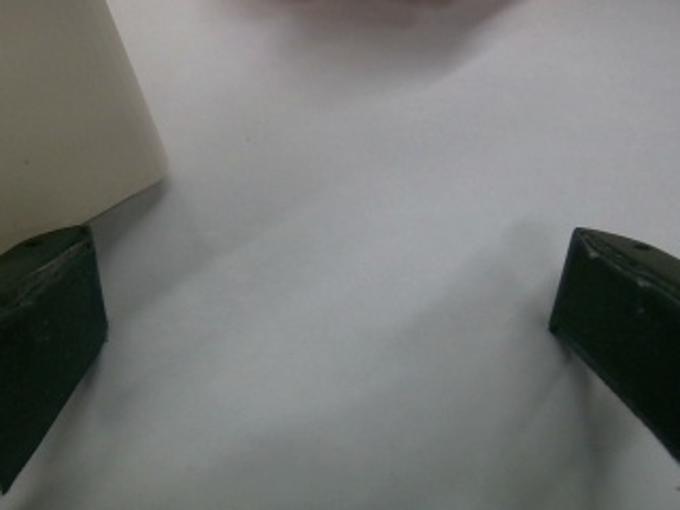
How far does the camera sit from the point at (411, 389)? Answer in a sentence.
Answer:
The camera is separated from the point at (411, 389) by 9.4 cm.
For the log: distance between the point at (49, 336) and the point at (366, 336)? Answer in a sentence.
Answer:
Measured in 3D, the distance from the point at (49, 336) to the point at (366, 336) is 5.9 cm.
Compute the depth of the point at (387, 251) in camera coordinates. Answer in a sentence.
Answer:
In camera coordinates, the point at (387, 251) has a depth of 10.6 cm.
How far back from the lens is the point at (651, 39)? Answer in a sentence.
Answer:
The point at (651, 39) lies at roughly 14.7 cm from the camera.
What is the distance between the camera and the point at (536, 453)? Answer in a sentence.
Answer:
The z-distance from the camera to the point at (536, 453) is 9.2 cm.
Distance of the point at (49, 336) from the lens? Answer in a sentence.
Answer:
The point at (49, 336) has a depth from the camera of 6.5 cm.
Find the distance between the point at (366, 336) and the camera. Answer in a sentence.
Answer:
In this image, the depth of the point at (366, 336) is roughly 9.8 cm.
Give the depth of the point at (294, 470) relative to the camera. Answer in a sentence.
Answer:
The camera is separated from the point at (294, 470) by 8.5 cm.
